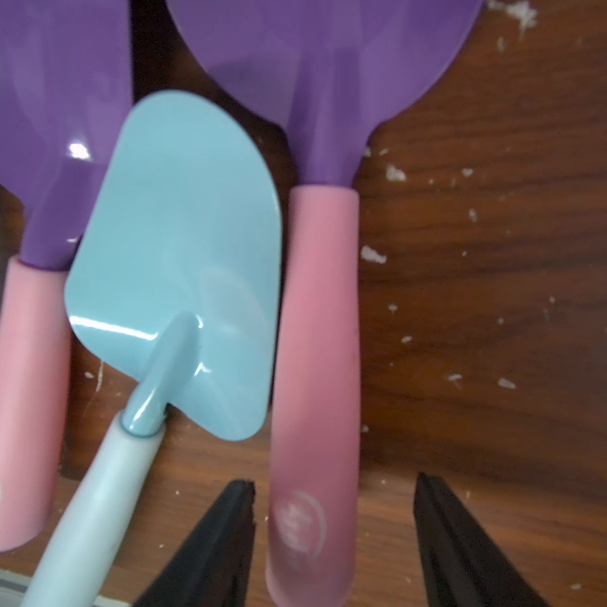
Q1. Which of these is nearer to the robot's fingertips: the purple shovel at (26, 70) or the purple blade at (326, 66)?
A1. purple blade

